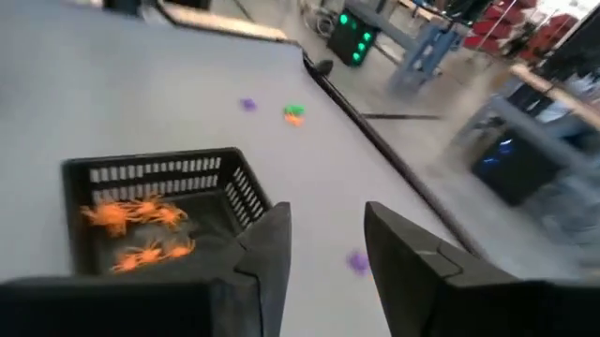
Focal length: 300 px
What distance separates the point at 94,177 from the camera? In meters, please. Leave out the unit.
=> 0.25
Does the point at 274,34 appear deeper in the image than the point at 503,188? Write 1 for yes and 0 for no.
=> 0
How much distance separates the camera from the point at 415,154? In meters, please. Leave out the unit.
=> 2.44
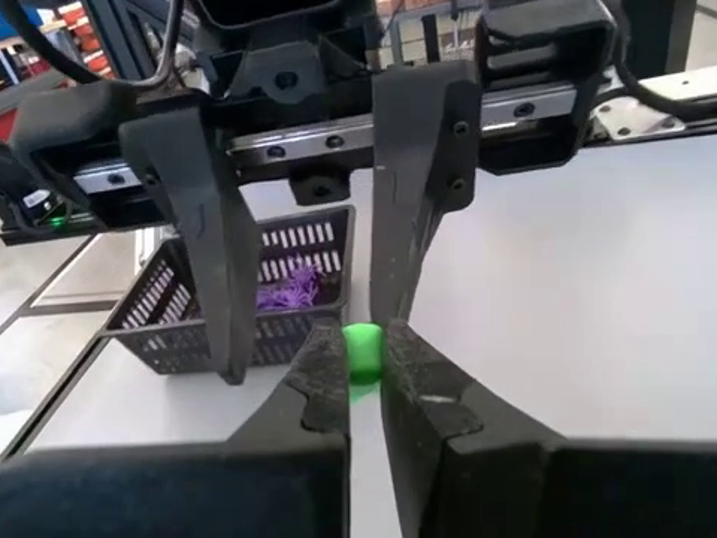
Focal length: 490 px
What distance separates the point at 42,348 from the camera? In meters, please. Leave out the unit.
=> 1.78
Does the point at 668,423 appear deeper in the image than the point at 601,265? Write 1 for yes and 0 for no.
=> 0
How much distance separates the camera from the point at 278,224? In meters, please. Leave out the unit.
=> 0.34
